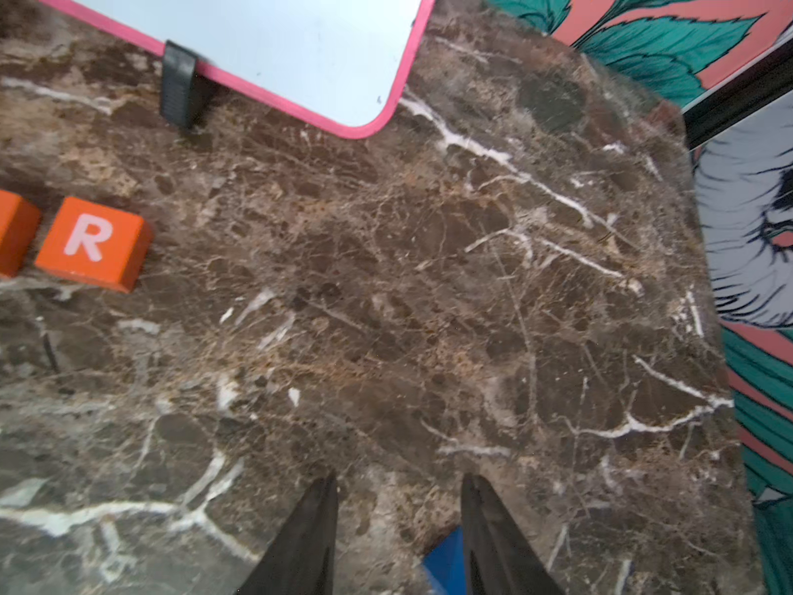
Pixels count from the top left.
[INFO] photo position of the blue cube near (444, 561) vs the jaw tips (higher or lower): lower
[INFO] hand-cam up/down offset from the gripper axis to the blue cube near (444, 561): 0.100 m down
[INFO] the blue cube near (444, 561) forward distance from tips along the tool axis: 0.037 m
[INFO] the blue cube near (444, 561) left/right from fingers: 0.025 m right
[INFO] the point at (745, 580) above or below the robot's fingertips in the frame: below
